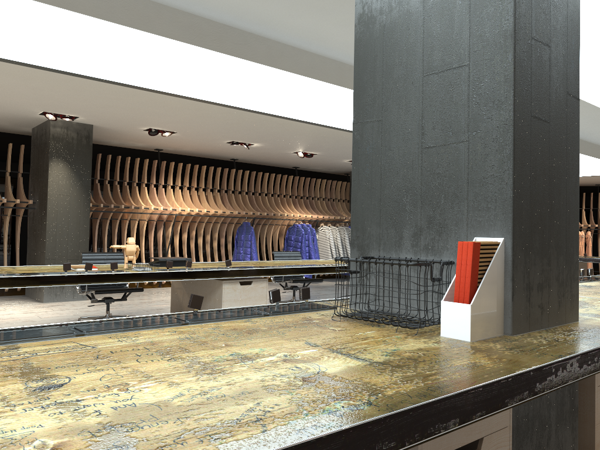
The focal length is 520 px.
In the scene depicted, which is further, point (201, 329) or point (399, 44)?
point (399, 44)

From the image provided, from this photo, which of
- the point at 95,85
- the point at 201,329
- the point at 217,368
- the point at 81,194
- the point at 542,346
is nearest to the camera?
the point at 217,368

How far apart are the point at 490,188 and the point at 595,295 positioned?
6.67ft

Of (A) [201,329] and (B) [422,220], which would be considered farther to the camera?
(B) [422,220]

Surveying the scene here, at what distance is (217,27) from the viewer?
13.4 feet

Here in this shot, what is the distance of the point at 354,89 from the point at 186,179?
8468mm

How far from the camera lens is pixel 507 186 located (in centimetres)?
207

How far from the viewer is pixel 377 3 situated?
2.64 meters

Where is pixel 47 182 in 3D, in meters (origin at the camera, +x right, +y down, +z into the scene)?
(-3.82, -0.51, 7.85)

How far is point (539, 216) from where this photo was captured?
220cm

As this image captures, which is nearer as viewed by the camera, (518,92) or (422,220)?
(518,92)

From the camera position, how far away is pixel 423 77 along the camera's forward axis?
2400mm

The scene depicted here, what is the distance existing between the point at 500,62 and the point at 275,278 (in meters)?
5.64

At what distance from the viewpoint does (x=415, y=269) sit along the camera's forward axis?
2.39 metres

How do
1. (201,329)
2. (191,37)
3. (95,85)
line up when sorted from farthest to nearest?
(95,85) > (191,37) > (201,329)

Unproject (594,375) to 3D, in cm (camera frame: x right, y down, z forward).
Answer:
(139, 75, 244)

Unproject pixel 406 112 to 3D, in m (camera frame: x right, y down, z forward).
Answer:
(0.51, -0.49, 2.47)

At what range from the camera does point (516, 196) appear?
6.78 ft

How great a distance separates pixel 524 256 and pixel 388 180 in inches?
28.8

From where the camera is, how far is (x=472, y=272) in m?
1.94

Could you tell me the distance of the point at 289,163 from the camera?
1228cm

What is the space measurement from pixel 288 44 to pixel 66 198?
506 centimetres

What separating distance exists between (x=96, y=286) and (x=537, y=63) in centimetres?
508
